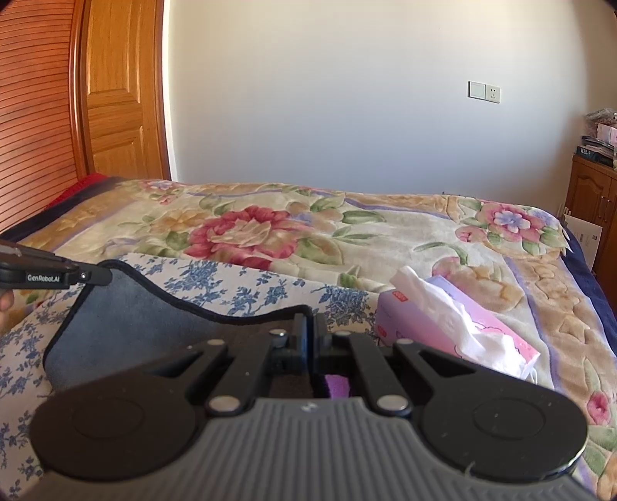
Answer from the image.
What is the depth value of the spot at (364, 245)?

53.8 cm

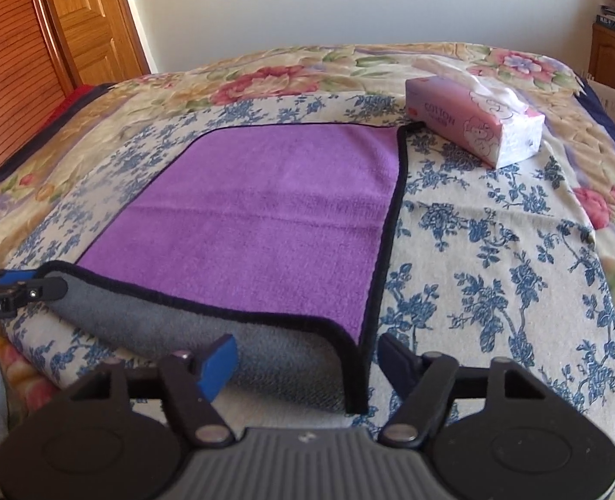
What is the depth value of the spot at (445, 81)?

30.5 cm

